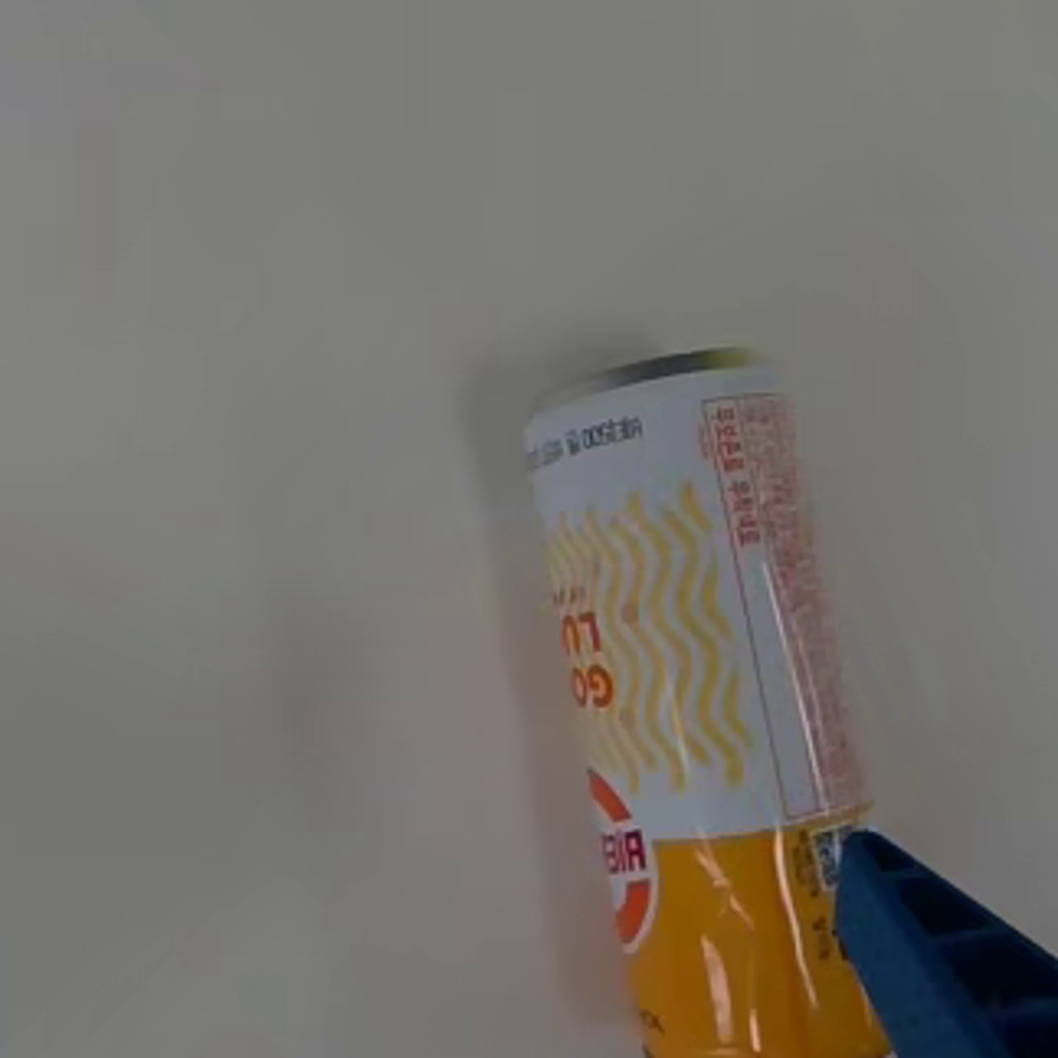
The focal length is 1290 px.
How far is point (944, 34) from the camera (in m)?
0.317
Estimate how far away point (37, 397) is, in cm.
26.7
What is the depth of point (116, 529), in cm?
26.5
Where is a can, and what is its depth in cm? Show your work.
Pixel: (722, 768)
Edges: (584, 750), (847, 699)
Apparent size = √((847 − 584)² + (750 − 699)²) = 268 px
Physical size ≈ 5.0 cm
Depth = focal length × physical size ÷ apparent size = 1290 × 5.0 ÷ 268 = 24.1 cm
